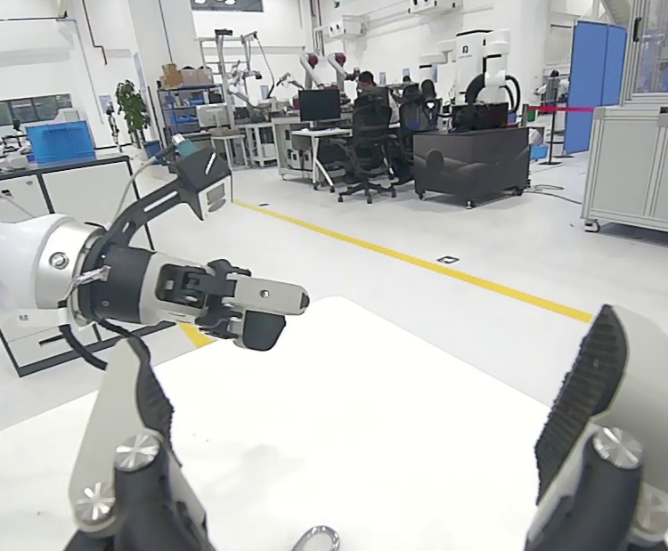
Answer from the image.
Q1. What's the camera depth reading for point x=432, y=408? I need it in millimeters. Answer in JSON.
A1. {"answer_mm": 517}

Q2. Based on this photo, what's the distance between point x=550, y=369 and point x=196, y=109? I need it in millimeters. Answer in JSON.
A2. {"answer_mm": 5995}

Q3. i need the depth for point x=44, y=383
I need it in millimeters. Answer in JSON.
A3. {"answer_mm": 2047}

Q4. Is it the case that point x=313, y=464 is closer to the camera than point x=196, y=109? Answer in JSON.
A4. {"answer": true}

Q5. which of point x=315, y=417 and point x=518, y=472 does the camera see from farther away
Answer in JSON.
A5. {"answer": "point x=315, y=417"}

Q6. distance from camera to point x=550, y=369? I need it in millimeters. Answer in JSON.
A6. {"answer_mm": 1631}

